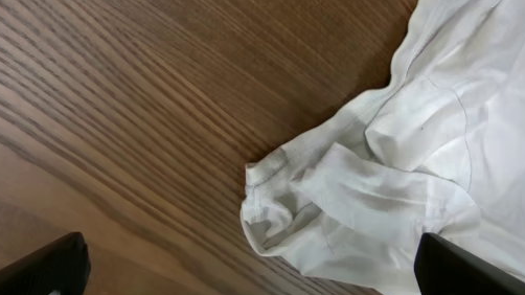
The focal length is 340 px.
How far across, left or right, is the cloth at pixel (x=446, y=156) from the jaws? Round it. Just about 14 cm to the right.
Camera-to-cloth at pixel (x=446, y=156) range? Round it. Roughly 24 cm from the viewpoint.
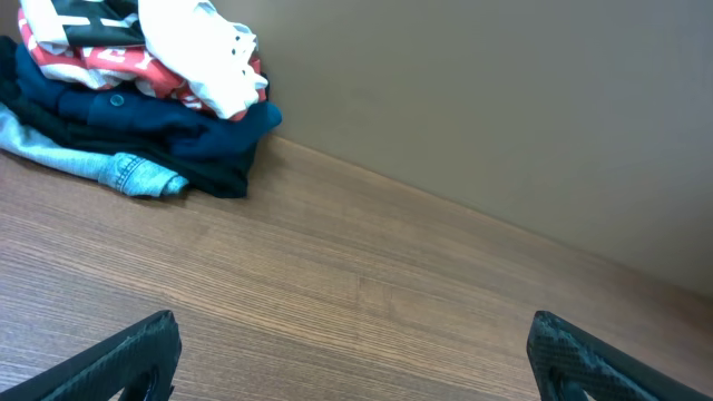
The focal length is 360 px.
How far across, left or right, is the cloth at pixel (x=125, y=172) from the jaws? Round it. Just about 22 cm to the left.
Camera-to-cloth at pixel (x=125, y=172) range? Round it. Roughly 34 cm from the viewpoint.
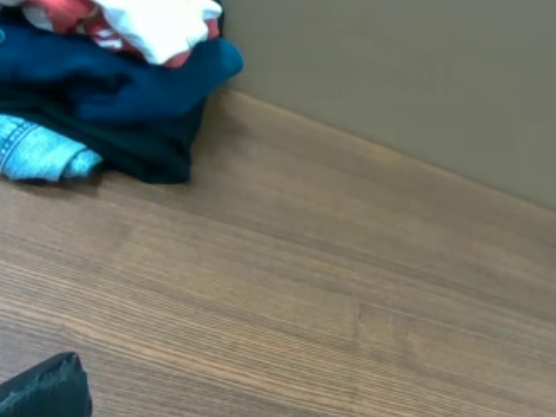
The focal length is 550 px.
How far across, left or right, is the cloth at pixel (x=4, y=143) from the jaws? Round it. Just about 22 cm to the left.
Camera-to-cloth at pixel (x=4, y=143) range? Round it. Roughly 34 cm from the viewpoint.
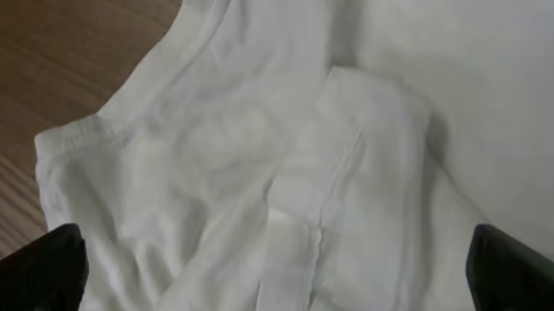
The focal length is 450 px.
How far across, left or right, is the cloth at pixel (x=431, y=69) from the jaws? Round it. Just about 7 cm to the right.
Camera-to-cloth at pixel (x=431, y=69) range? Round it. Roughly 19 cm from the viewpoint.
